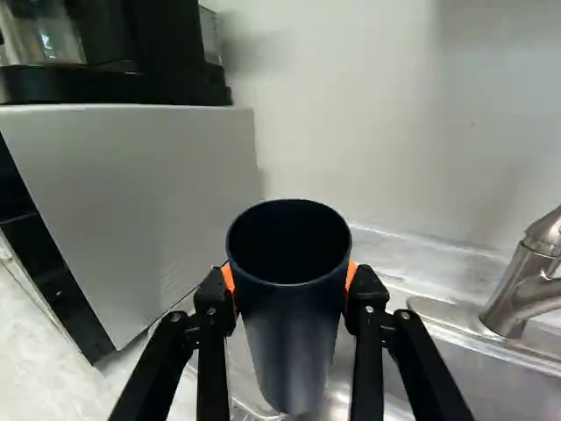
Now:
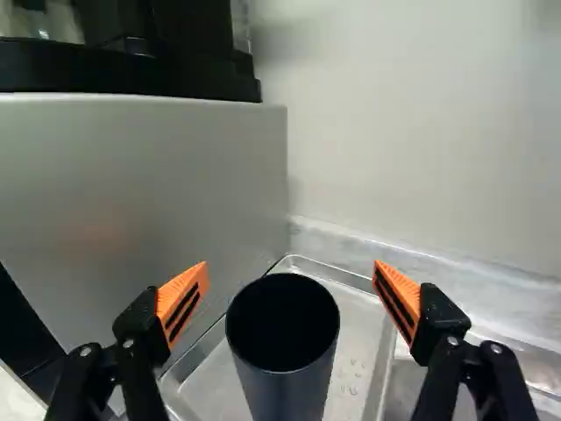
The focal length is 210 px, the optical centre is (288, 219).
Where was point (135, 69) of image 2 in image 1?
[128, 84]
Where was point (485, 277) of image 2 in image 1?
[415, 245]
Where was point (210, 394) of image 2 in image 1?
hidden
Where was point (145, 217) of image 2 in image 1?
[139, 193]
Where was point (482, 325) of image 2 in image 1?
[416, 285]
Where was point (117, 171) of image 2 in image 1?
[118, 159]
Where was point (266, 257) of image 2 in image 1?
hidden
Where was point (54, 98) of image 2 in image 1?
[76, 108]
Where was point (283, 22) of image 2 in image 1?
[250, 37]
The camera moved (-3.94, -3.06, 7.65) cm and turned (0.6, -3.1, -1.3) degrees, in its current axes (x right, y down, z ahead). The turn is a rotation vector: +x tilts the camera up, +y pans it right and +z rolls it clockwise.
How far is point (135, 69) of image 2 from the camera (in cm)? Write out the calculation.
Same point in image 1: (128, 84)
Lens distortion: small
Without the rotation = (128, 84) rotated by (-0.6, 3.1, 1.3) degrees = (149, 89)
Shift in y = 89 - 69 = 20 px
Pixels from centre = 89 - 219 = -130 px
Depth = (focal length * move down - pixels from centre * move ahead) / shift = (210 * (-3.06) - (-130) * 7.65) / 20 = (-642.6 - (-994.5)) / 20 = 351.9 / 20 = 17.6 cm
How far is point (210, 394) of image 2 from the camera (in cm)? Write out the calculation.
Same point in image 1: hidden, so can't triangulate
Depth ~ 25.4 cm
